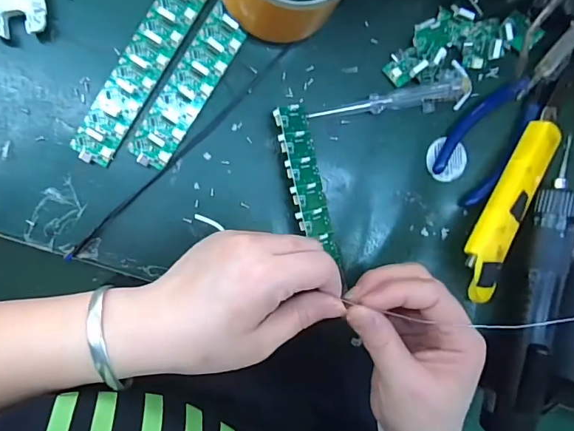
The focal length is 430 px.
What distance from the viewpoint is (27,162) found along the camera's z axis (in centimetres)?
30.1

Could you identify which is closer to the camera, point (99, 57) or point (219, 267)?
point (219, 267)

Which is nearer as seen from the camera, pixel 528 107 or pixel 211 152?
pixel 211 152

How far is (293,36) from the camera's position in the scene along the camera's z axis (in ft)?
1.09

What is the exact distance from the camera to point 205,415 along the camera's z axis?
26.6cm

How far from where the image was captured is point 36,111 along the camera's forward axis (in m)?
0.30

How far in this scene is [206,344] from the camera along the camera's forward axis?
0.23 meters

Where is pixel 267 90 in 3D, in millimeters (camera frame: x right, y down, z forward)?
(-16, -96, 333)

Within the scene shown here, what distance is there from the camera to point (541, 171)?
1.165ft

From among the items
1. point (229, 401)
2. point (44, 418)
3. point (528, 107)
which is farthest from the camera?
point (528, 107)

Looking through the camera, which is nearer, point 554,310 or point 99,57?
point 99,57

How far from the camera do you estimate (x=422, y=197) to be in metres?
0.36

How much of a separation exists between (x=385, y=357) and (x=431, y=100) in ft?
0.64

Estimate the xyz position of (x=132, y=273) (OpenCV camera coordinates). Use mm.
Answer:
(-119, 45, 320)

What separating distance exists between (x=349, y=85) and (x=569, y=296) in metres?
0.24

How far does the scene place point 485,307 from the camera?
0.37 m

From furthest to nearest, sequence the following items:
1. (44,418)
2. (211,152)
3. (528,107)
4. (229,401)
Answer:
(528,107) → (211,152) → (229,401) → (44,418)

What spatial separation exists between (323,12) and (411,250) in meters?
0.20

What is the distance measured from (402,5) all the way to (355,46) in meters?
0.05

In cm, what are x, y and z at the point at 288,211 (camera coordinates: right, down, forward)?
(0.0, -0.3, 33.5)

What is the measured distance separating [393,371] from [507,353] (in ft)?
0.44

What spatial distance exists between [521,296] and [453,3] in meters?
0.23

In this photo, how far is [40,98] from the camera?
0.30 m
